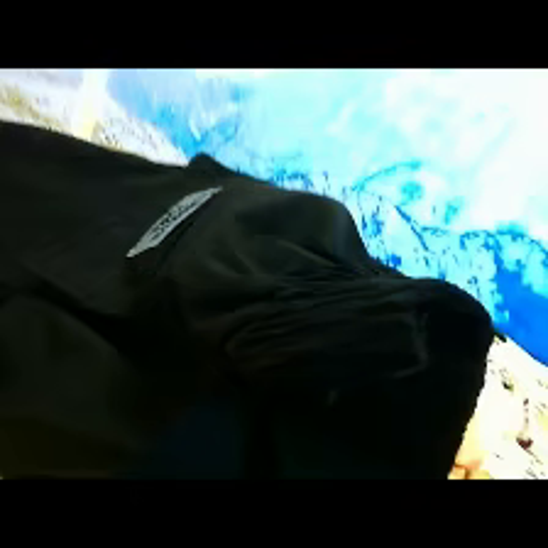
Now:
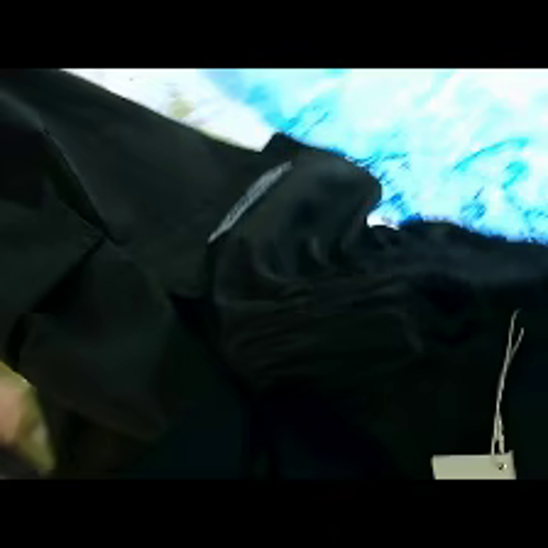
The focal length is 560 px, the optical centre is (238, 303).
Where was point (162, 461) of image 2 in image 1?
on the gripper
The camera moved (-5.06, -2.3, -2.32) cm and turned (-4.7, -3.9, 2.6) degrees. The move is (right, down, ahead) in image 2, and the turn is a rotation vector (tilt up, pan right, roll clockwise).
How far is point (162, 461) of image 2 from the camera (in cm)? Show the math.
Same point in image 1: it moves with the camera, so can't triangulate
Depth ≈ 11.0 cm
